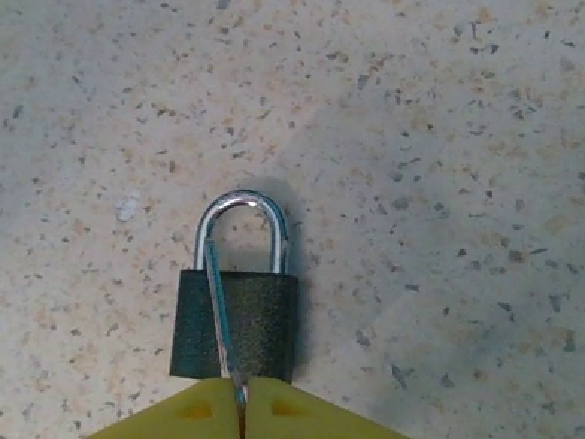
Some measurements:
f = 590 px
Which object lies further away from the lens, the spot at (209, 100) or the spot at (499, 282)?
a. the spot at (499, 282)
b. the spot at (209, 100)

b

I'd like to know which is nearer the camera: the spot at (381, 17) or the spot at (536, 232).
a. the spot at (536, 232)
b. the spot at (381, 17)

a

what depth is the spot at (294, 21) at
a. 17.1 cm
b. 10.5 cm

a

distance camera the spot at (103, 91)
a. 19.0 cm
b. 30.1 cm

a

